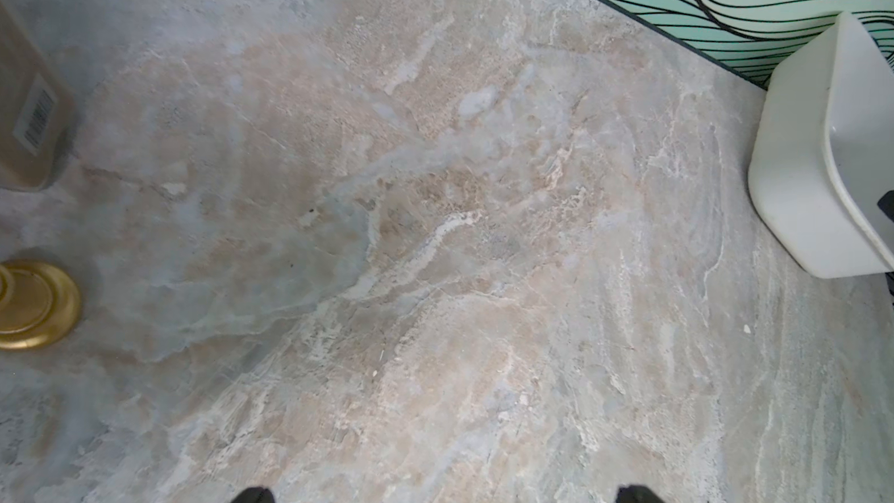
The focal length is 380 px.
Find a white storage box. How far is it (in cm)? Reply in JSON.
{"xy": [815, 154], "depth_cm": 32.2}
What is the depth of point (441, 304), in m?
0.206
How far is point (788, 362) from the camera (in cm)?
33.9
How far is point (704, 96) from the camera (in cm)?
36.5
